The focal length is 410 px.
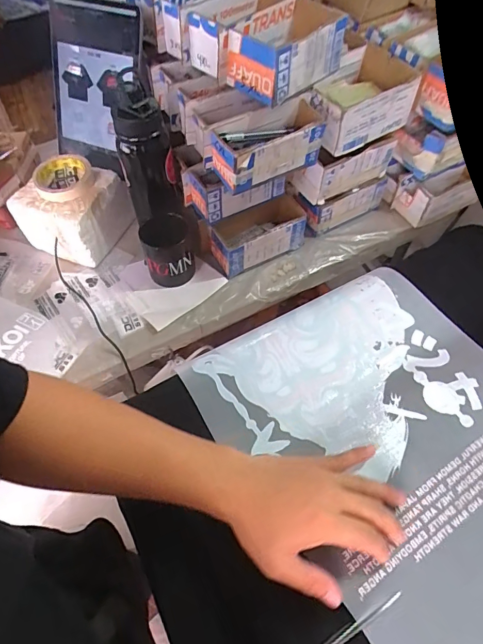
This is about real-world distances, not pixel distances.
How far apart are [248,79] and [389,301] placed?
358 mm

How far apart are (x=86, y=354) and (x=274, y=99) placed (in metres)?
0.460

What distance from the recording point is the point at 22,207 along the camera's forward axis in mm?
660

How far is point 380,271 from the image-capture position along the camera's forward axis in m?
0.563

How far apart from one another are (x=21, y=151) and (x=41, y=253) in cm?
25.4

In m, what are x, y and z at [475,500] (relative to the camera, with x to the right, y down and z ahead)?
(0.225, 0.172, 0.402)

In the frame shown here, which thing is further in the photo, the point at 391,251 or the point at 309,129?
the point at 391,251

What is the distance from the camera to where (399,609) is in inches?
13.82

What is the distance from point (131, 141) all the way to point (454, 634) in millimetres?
643

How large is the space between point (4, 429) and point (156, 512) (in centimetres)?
14.2

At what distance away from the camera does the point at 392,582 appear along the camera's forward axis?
1.188 feet

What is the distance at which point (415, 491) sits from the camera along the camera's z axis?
408 millimetres

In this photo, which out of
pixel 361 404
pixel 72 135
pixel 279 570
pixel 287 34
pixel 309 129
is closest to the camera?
pixel 279 570

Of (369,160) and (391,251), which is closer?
(369,160)

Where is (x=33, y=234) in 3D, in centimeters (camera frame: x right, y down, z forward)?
(-36.3, -15.3, 71.1)

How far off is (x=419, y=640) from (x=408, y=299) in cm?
35.1

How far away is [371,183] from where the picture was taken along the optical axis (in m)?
0.739

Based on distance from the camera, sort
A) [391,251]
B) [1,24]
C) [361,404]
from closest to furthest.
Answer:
[361,404] → [391,251] → [1,24]

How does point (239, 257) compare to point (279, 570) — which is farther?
point (239, 257)

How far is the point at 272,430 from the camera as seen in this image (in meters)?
0.440

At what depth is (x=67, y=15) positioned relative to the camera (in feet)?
2.087

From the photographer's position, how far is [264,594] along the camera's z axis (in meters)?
0.353

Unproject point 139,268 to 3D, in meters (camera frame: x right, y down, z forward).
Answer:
(-0.184, -0.096, 0.734)
